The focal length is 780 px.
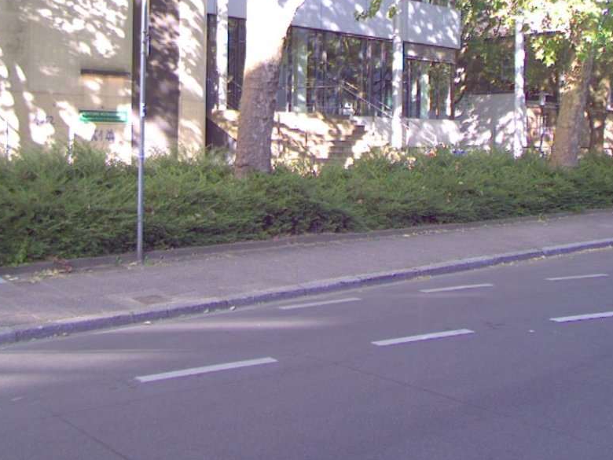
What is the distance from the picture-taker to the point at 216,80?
20.8 metres

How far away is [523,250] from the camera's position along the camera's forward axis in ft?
37.4

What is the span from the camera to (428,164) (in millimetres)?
15336

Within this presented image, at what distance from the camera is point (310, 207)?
11.3 meters

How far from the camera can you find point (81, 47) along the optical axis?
17.0m

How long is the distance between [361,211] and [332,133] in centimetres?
999

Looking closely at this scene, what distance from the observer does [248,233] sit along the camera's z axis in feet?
34.6

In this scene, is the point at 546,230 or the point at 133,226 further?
the point at 546,230

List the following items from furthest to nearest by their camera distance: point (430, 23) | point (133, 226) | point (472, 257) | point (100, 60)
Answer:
point (430, 23)
point (100, 60)
point (472, 257)
point (133, 226)

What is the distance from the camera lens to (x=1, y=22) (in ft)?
51.7

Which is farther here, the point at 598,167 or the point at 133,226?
the point at 598,167

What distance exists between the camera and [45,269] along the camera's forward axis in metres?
8.43

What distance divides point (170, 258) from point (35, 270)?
168 cm

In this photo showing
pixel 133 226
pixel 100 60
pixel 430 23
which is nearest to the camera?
pixel 133 226

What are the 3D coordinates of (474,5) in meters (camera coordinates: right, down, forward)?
(8.06, -10.37, 37.29)

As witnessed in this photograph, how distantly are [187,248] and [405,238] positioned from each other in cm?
361

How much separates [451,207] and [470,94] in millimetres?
32877

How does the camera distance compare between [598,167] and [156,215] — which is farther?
[598,167]

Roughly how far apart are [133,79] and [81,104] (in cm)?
151

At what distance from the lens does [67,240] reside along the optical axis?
8.83m

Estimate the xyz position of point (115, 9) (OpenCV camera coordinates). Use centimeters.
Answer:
(-443, -490, 1746)

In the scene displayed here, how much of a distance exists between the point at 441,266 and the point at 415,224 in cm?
286

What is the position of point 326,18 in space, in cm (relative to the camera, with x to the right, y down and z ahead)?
(74, -761, 2874)
